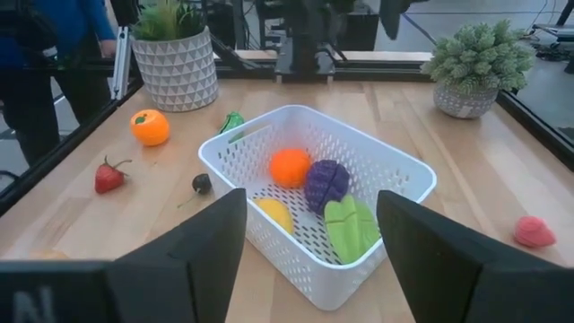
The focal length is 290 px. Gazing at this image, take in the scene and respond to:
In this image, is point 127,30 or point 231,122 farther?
point 127,30

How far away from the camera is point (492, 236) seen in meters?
0.31

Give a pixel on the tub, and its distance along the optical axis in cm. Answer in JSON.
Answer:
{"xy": [394, 175], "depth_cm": 29.2}

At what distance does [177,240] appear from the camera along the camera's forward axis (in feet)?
0.22

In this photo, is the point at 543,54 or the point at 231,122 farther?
the point at 543,54

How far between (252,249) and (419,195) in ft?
0.56

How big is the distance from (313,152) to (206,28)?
312mm

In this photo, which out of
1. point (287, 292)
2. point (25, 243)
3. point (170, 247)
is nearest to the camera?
point (170, 247)

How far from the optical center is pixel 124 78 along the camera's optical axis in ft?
1.93

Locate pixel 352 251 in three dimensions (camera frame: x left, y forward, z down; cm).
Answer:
(-6.0, 26.2, 8.3)

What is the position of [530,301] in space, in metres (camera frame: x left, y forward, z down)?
(-0.042, 0.049, 0.024)

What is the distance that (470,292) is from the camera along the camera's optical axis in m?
0.06

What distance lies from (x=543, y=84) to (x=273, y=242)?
3454mm

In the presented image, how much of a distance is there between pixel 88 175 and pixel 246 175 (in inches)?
8.97

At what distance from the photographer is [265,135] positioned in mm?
356

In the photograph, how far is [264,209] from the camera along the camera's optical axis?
286mm

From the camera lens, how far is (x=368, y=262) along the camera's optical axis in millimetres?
213

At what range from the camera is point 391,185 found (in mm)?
300

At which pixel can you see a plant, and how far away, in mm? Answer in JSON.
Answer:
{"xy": [176, 52], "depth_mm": 466}
